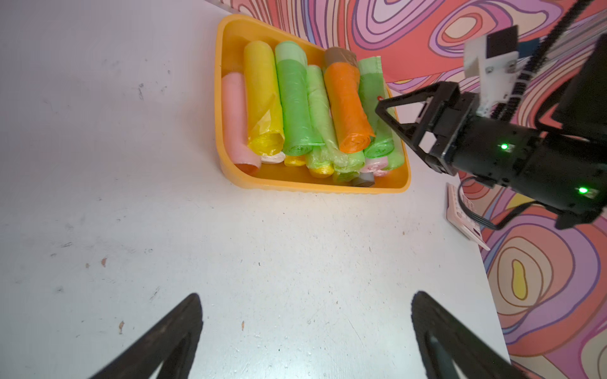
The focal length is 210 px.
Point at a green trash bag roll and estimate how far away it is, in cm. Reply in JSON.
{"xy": [371, 88], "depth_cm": 33.0}
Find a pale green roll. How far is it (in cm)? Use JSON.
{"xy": [346, 162], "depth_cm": 29.1}
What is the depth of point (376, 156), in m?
0.336
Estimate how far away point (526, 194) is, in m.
0.209
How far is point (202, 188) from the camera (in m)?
0.284
